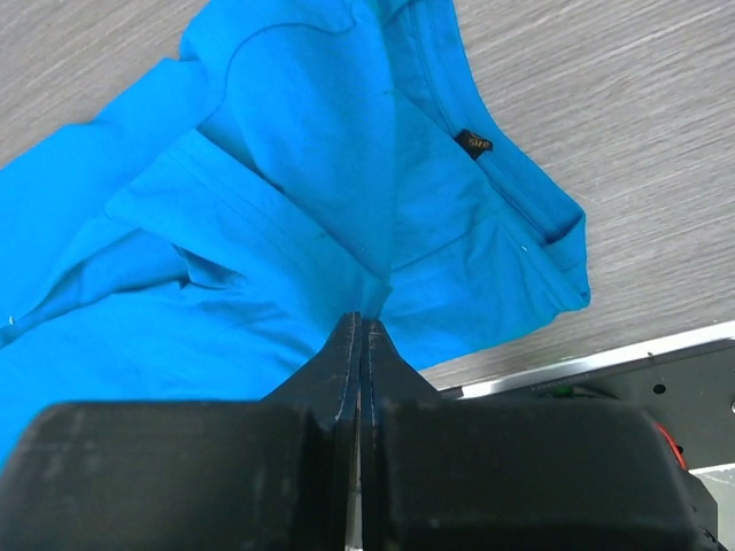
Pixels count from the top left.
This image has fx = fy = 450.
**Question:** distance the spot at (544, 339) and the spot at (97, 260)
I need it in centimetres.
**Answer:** approx 30.2 cm

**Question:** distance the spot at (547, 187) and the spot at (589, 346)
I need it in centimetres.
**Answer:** approx 9.7 cm

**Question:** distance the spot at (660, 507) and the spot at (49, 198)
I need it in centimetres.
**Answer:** approx 37.3 cm

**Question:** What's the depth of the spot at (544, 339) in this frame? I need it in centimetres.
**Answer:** Depth: 26.5 cm.

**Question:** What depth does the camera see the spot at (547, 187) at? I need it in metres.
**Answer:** It's roughly 0.238 m from the lens.

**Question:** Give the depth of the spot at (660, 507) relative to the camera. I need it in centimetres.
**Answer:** 2.9 cm.

